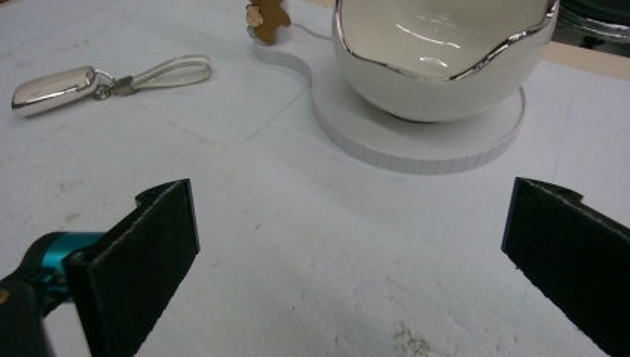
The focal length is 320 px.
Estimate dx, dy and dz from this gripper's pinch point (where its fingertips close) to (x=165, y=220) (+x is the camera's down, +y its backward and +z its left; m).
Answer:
(0.004, 0.036, 0.044)

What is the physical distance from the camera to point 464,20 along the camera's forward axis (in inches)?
9.43

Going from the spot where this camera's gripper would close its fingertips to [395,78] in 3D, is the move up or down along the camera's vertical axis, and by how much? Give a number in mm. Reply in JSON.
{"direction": "up", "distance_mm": 64}

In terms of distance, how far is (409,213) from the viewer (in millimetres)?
204

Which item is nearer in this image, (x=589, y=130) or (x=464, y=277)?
(x=464, y=277)

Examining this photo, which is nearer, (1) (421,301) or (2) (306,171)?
(1) (421,301)

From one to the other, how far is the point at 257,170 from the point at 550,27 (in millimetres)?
195

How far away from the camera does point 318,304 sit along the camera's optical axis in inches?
6.76

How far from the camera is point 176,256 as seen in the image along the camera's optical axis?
8.1 cm

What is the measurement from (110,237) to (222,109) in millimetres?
228

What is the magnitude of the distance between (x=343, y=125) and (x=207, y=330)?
158 millimetres

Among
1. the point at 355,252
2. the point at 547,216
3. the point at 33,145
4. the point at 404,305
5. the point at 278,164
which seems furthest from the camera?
the point at 33,145

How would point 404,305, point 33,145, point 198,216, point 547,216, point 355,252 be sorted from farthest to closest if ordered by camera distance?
point 33,145 > point 198,216 > point 355,252 > point 404,305 > point 547,216

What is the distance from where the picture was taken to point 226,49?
1.112ft

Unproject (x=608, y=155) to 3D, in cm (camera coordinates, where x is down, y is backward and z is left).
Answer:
(-1.6, -22.5, -20.6)

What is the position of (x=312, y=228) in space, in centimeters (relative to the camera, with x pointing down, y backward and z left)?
(3.1, -20.1, 0.1)

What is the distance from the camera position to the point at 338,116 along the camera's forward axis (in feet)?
0.81

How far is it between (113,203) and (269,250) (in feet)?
0.38

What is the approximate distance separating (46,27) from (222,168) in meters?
0.35

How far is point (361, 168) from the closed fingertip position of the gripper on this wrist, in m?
0.12

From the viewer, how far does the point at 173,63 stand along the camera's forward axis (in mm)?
292

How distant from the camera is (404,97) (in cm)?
19.4

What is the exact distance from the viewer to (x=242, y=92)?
291 mm

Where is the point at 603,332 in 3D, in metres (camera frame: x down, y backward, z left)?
(0.032, -0.067, -0.060)

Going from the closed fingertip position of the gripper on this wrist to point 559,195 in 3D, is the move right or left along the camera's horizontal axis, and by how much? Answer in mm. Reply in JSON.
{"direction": "right", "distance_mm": 50}

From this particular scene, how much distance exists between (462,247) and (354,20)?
167 millimetres

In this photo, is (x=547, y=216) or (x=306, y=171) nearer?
(x=547, y=216)
